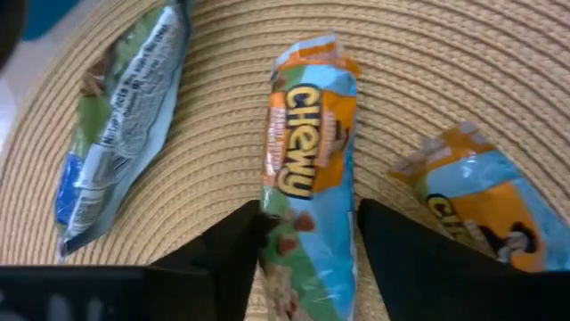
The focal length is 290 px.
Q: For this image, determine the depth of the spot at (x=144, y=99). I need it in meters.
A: about 0.119 m
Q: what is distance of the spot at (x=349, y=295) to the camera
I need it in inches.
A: about 3.7 in
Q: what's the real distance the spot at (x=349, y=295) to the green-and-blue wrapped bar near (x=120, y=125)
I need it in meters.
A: about 0.110 m
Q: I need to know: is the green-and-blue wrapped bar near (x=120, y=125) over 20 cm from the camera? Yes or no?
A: no
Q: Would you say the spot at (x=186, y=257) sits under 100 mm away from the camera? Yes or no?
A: yes
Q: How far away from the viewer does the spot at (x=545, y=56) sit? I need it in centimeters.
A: about 8.9 cm
